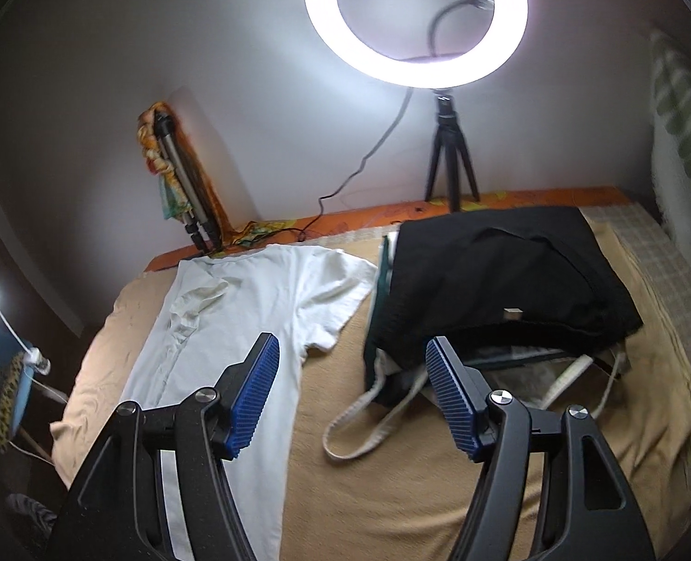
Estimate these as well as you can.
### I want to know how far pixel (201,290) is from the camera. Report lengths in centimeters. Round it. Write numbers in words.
Forty-four centimetres.

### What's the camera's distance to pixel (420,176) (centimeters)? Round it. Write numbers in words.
Fifty centimetres.

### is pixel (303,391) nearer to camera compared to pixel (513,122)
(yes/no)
Yes.

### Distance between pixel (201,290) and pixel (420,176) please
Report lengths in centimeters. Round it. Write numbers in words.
Forty-four centimetres.

